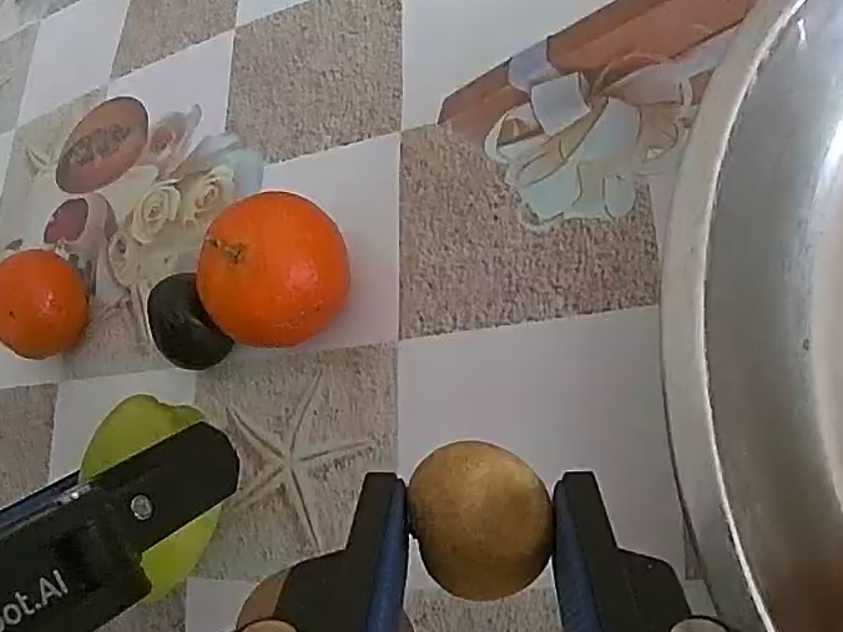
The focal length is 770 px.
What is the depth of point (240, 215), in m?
0.183
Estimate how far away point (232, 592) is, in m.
0.186
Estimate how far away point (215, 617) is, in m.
0.185
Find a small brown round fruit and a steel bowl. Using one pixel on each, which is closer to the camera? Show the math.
Small brown round fruit: at (481, 522), depth ≈ 10.9 cm
Steel bowl: at (725, 217), depth ≈ 14.0 cm
Comparison: 10.9 < 14.0
Closer: small brown round fruit
